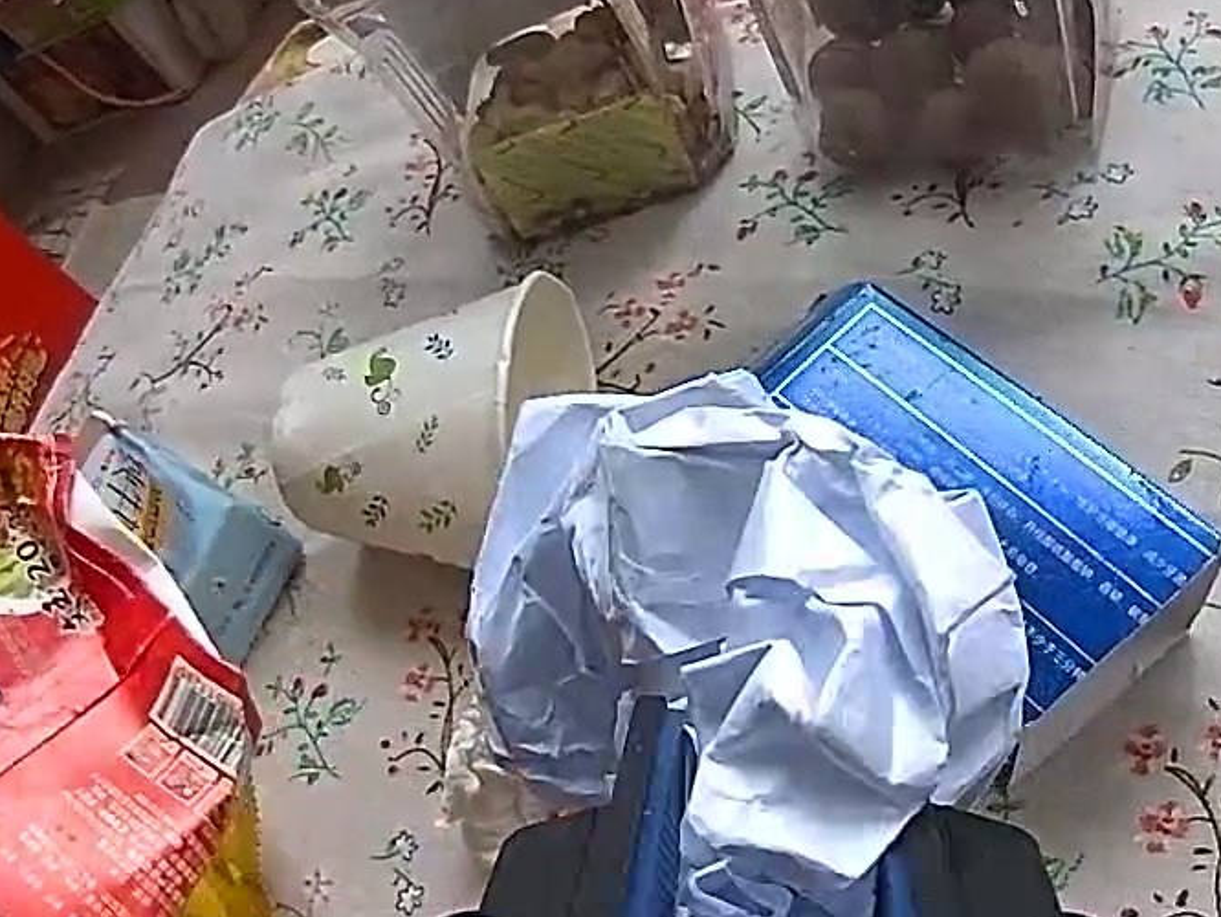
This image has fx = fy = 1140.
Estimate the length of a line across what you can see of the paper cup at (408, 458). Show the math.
Physical size ≈ 9.5 cm
Edge pixels: (288, 507), (595, 382)
Apparent size = sqrt((595 - 288)^2 + (507 - 382)^2) = 331 px
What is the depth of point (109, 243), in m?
1.015
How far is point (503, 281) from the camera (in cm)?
37.0
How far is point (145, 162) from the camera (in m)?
1.079
